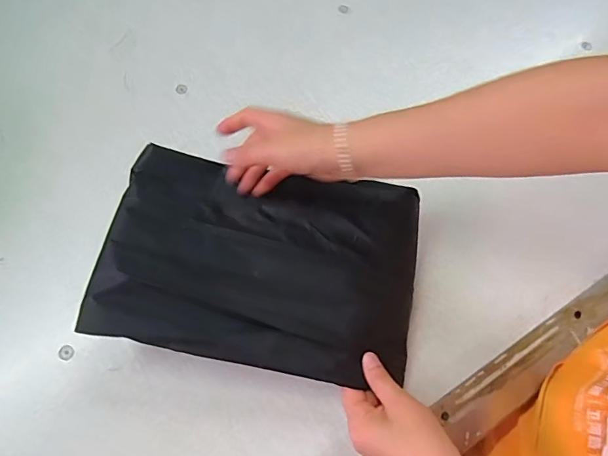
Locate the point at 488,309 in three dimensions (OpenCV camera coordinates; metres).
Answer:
(0.193, 0.086, 0.460)

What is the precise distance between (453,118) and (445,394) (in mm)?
268

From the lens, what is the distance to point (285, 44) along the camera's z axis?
57.7 centimetres

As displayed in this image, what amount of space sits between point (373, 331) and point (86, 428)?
285 millimetres

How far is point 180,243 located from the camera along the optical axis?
40.1cm

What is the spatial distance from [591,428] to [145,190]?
1.401 feet

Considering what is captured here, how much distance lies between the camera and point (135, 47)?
1.832ft

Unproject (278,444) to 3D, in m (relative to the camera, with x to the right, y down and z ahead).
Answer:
(-0.024, 0.203, 0.412)

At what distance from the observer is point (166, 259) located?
1.278 feet

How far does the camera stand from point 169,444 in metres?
0.408

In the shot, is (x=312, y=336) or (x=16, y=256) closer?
(x=312, y=336)

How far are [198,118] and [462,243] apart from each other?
0.340 metres

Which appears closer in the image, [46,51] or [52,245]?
[52,245]

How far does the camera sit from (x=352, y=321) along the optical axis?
1.303 ft

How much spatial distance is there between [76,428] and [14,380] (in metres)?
0.079

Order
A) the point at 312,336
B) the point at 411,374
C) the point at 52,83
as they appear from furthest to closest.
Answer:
the point at 52,83
the point at 411,374
the point at 312,336

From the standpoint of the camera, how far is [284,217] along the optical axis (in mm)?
427

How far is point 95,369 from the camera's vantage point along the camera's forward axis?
16.89 inches

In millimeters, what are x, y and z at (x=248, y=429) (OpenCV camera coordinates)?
(-52, 190, 414)

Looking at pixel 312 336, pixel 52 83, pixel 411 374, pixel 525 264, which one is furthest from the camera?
pixel 52 83

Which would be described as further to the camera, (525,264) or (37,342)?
(525,264)

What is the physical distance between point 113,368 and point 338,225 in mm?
260

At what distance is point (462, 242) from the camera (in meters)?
0.481
